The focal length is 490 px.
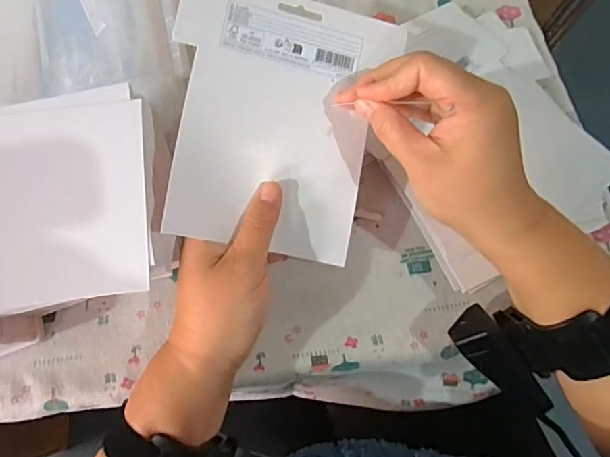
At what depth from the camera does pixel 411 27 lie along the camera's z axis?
1.400 ft

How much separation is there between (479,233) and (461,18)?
24.0cm

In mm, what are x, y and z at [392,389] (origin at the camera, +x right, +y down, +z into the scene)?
(71, 133, 443)

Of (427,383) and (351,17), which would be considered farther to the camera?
(427,383)

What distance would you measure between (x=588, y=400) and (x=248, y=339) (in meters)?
0.208

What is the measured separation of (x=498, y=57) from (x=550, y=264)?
8.46 inches

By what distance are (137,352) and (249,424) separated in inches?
8.14

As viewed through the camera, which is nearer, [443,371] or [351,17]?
[351,17]

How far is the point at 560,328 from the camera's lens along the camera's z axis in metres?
0.304

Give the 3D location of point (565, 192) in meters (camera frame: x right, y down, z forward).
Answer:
(0.209, -0.032, 0.415)

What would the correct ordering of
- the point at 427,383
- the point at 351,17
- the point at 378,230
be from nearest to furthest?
the point at 351,17 → the point at 378,230 → the point at 427,383

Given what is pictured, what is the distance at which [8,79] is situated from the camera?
365 millimetres

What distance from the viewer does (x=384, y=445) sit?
385 mm

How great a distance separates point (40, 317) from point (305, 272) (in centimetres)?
19.6

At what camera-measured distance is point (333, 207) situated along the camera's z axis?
34.2 centimetres

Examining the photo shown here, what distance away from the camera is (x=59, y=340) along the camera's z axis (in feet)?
1.155

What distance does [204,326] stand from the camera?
0.975 feet

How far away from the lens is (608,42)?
137.1cm

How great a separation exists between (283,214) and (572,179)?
246 mm

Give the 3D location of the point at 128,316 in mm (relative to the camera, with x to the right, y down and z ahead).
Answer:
(-130, 63, 359)

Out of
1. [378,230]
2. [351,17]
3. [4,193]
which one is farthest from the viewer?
[378,230]

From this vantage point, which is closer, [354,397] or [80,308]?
[80,308]

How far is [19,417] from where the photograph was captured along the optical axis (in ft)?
1.126
